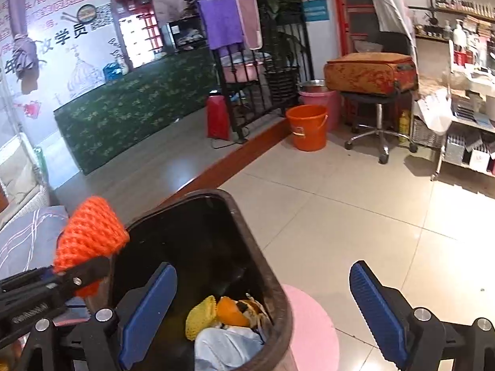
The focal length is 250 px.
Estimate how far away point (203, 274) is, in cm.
45.4
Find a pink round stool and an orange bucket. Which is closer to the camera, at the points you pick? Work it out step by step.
Pink round stool: pixel (311, 357), depth ≈ 40.4 cm
Orange bucket: pixel (307, 128), depth ≈ 152.7 cm
Compare the depths: 40.4 < 152.7
Closer: pink round stool
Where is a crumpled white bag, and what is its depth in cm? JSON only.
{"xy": [224, 349], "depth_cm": 29.7}
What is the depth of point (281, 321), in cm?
18.9
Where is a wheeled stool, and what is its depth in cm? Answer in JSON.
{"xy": [379, 102], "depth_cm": 116.8}
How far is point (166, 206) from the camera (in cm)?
37.4
